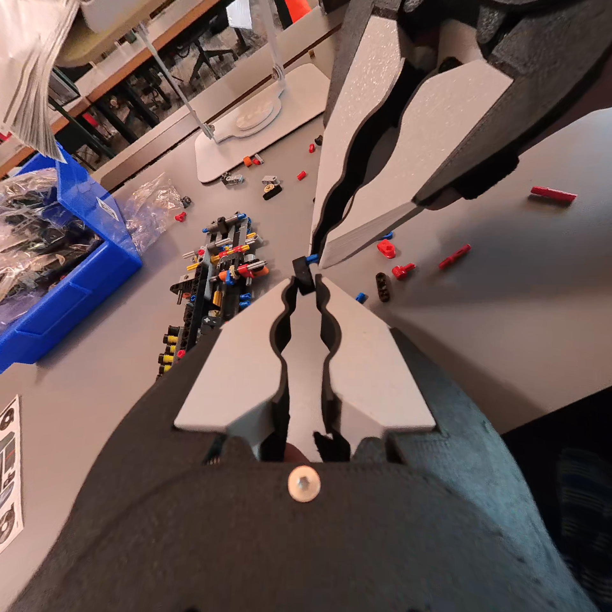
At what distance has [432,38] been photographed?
101mm

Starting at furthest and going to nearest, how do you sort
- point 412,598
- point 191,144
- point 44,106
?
point 191,144 > point 44,106 > point 412,598

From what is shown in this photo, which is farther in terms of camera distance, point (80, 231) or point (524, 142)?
point (80, 231)

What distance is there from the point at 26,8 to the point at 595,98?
412mm

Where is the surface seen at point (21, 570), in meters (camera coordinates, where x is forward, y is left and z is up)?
(0.199, 0.221, -0.205)

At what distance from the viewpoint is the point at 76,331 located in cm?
32.2

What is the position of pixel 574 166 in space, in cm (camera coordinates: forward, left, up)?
(17.4, -18.2, 9.4)

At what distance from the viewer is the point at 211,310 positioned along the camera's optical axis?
8.89 inches

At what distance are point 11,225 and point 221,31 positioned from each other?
4610 millimetres

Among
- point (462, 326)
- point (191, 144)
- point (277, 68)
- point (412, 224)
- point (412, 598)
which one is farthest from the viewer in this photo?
point (191, 144)

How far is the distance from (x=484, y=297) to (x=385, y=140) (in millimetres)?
110

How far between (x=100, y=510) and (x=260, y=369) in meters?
0.04

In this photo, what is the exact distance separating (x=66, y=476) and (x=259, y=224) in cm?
29.0

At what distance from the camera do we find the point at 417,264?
187 mm

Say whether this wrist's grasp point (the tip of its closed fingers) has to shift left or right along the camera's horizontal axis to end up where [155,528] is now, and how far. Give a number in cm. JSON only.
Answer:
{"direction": "left", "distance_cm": 2.6}

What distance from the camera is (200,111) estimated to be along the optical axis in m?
0.51

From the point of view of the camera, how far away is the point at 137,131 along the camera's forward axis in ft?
9.81

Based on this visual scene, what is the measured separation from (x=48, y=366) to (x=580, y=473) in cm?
51.3

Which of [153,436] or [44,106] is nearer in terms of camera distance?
[153,436]

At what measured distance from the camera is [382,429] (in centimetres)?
6.2

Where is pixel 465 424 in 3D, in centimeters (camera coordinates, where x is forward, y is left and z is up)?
(6.3, -3.9, -2.9)

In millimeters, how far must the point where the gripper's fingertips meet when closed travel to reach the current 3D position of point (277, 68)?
402

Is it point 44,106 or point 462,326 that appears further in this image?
point 44,106

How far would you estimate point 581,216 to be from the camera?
0.16 meters

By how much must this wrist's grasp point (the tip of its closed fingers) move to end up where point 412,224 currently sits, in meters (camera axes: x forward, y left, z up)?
(0.052, -0.085, 0.049)

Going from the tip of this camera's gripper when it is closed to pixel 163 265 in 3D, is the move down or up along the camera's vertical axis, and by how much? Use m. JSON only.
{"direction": "up", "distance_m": 0.033}

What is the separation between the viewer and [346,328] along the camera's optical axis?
0.10m
